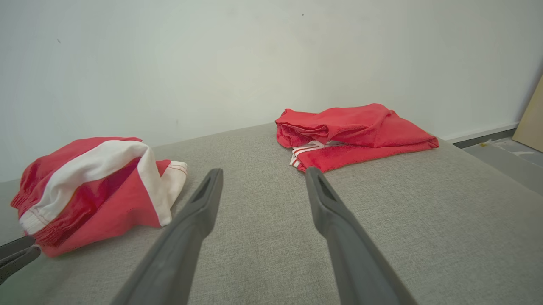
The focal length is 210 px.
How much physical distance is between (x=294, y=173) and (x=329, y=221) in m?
0.193

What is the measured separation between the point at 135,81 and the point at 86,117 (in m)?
0.169

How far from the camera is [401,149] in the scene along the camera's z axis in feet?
0.918

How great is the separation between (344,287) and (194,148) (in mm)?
367

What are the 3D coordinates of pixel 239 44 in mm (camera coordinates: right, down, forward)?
(-81, -302, 499)

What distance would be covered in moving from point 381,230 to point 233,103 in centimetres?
48.8

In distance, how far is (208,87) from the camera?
1.755ft

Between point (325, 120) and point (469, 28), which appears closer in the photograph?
point (325, 120)

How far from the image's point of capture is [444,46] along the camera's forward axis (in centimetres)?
57.3

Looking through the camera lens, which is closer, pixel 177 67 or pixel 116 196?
pixel 116 196

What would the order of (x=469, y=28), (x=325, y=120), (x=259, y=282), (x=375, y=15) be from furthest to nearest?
(x=469, y=28)
(x=375, y=15)
(x=325, y=120)
(x=259, y=282)

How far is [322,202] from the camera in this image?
0.085 m

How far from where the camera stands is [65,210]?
7.35 inches

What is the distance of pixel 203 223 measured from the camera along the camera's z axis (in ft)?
0.268

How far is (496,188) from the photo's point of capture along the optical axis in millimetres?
211

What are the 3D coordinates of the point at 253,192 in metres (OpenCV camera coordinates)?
(-0.023, 0.029, 0.251)

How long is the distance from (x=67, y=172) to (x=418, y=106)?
83.0cm

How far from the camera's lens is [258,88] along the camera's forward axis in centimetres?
55.5

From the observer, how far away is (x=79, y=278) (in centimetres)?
18.6

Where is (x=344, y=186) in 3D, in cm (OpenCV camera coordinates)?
(8.4, 2.1, 24.2)

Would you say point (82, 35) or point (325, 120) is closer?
point (325, 120)

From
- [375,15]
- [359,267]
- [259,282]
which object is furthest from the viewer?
[375,15]

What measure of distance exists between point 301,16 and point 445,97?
53.2 centimetres
